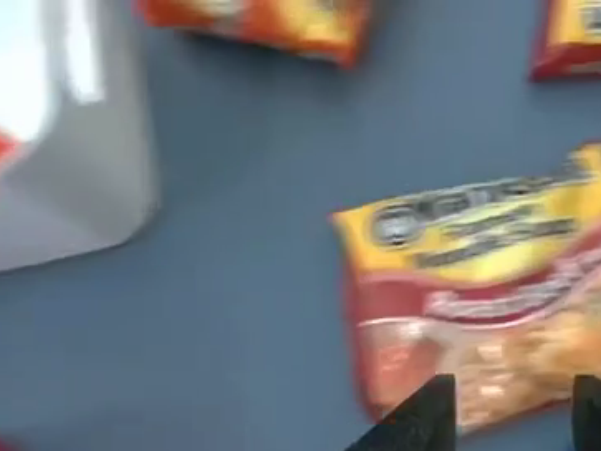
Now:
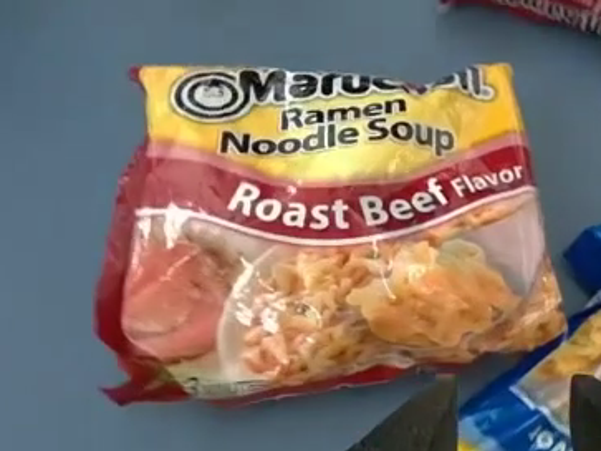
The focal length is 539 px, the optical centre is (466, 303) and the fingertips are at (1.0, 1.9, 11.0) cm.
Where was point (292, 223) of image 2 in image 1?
[474, 314]
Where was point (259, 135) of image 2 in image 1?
[434, 251]
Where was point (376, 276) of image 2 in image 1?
[541, 342]
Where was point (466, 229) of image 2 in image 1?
[596, 294]
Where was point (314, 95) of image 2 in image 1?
[464, 210]
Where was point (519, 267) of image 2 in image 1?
out of view
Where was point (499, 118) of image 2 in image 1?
out of view
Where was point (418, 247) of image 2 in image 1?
[566, 316]
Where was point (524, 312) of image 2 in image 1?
out of view
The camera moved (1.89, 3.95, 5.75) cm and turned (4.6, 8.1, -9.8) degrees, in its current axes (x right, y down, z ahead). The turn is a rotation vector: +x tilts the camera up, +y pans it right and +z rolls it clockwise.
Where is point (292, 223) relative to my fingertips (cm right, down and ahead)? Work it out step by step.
In image 1: (474, 314)
Lens distortion: small
With the camera's turn undone = (474, 314) rotated by (-4.6, -8.1, 9.8) degrees = (392, 352)
Disparity in y = 352 - 223 = 129 px
Pixels from centre = 352 - 303 = 49 px
Depth = (focal length × move down - pixels from centre × move ahead) / disparity = (539 × 3.95 - 49 × 5.75) / 129 = (2129.05 - 281.75) / 129 = 1847.3 / 129 = 14.3 cm
Right of the camera = (x - centre x) × depth / focal length = (292 - 466) × 14.3 / 539 = -4.6 cm
Down from the camera = (y - centre y) × depth / focal length = (223 - 303) × 14.3 / 539 = -2.1 cm
Offset = (right, down, depth) - fingertips = (-4.6, -2.1, 14.3) - (1.0, 1.9, 11.0) = (-5.6, -4.0, 3.3) cm
Between the fingers? no
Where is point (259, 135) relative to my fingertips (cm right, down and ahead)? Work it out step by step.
In image 1: (434, 251)
Lens distortion: small
With the camera's turn undone = (434, 251) rotated by (-4.6, -8.1, 9.8) degrees = (363, 282)
Disparity in y = 282 - 135 = 147 px
Pixels from centre = 282 - 303 = -21 px
Depth = (focal length × move down - pixels from centre × move ahead) / disparity = (539 × 3.95 - (-21) × 5.75) / 147 = (2129.05 - (-120.75)) / 147 = 2249.8 / 147 = 15.3 cm
Right of the camera = (x - centre x) × depth / focal length = (259 - 466) × 15.3 / 539 = -5.9 cm
Down from the camera = (y - centre y) × depth / focal length = (135 - 303) × 15.3 / 539 = -4.8 cm
Offset = (right, down, depth) - fingertips = (-5.9, -4.8, 15.3) - (1.0, 1.9, 11.0) = (-6.9, -6.7, 4.3) cm
Between the fingers? no
